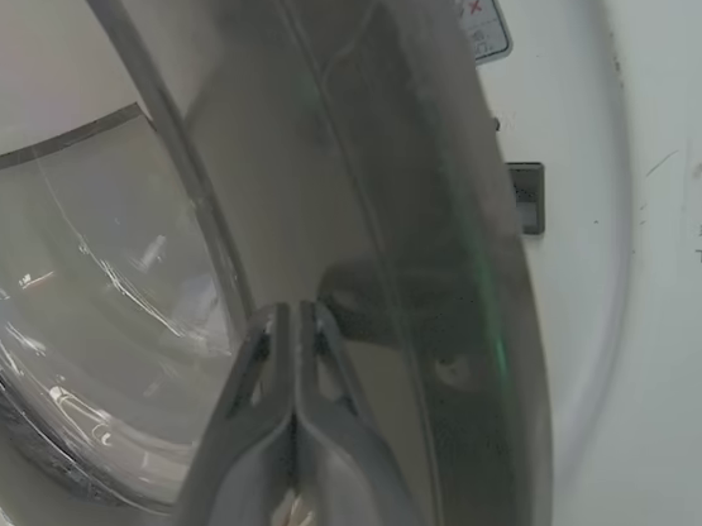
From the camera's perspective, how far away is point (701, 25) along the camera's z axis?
0.386ft

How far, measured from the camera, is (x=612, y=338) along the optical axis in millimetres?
161

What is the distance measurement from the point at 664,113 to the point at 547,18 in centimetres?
3.0

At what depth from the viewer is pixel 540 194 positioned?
0.156 m

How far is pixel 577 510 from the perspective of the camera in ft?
0.615

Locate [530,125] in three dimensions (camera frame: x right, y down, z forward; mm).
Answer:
(41, -32, 148)

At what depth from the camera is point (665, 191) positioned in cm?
13.4

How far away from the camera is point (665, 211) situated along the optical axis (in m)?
0.136

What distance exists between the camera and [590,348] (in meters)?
0.168

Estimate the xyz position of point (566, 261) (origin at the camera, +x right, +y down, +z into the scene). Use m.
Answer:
(0.053, 0.000, 0.161)

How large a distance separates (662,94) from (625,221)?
3.0 centimetres

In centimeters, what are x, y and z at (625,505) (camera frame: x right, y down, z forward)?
(7.2, 6.5, 17.9)

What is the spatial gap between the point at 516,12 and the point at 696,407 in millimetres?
100

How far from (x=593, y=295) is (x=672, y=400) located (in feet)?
0.096

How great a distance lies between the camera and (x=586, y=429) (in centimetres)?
17.6

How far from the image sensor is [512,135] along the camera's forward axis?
0.151 meters
